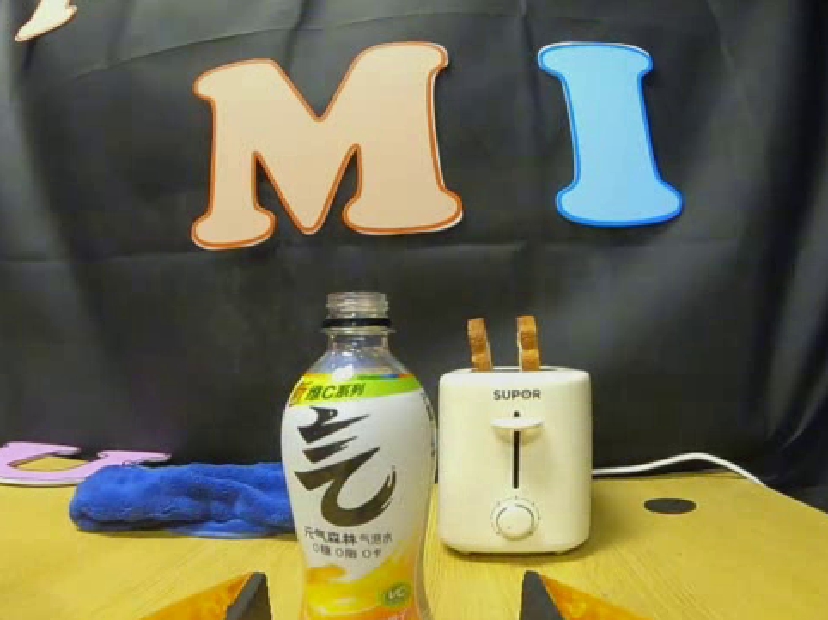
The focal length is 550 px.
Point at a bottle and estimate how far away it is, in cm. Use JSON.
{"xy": [358, 433], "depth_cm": 20.0}
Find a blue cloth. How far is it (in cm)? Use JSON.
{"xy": [196, 498], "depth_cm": 47.2}
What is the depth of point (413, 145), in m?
0.714
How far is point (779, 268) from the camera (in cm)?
59.9
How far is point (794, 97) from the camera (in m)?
0.565
